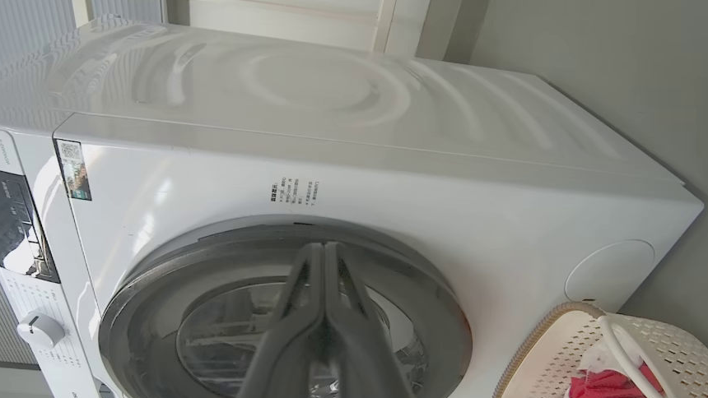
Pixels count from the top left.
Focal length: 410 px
Question: How far away from the viewer does the spot at <611, 204> sit? No need to be exact.
Answer: About 458 millimetres

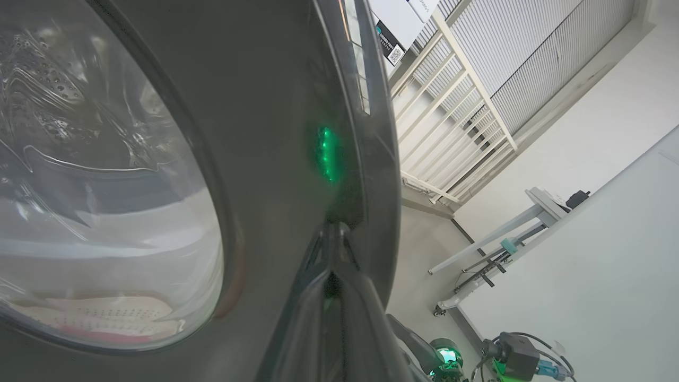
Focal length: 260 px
Question: How far away from the viewer does the spot at <624, 268> sit? No need to be exact.
Answer: About 1037 millimetres

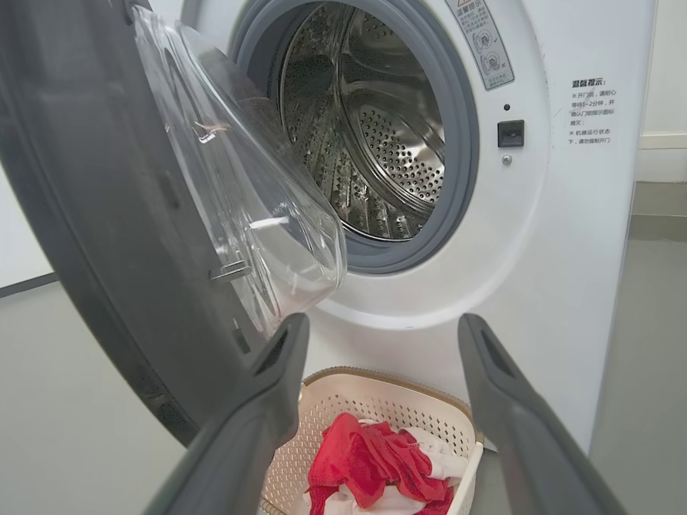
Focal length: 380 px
Question: How far away from the viewer does the spot at <658, 249> sit? No need to be exact.
Answer: About 918 millimetres

